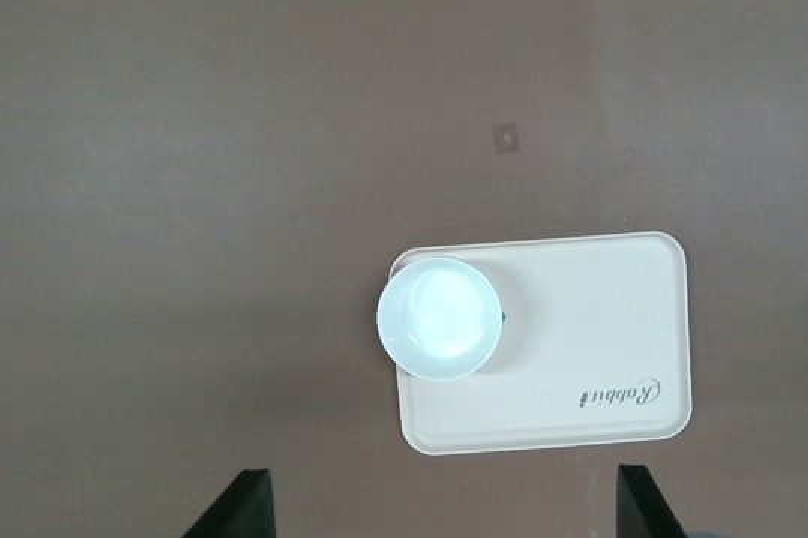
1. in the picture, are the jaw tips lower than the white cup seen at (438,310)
yes
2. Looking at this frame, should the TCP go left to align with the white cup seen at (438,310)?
yes
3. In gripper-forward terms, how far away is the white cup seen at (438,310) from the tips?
~427 mm
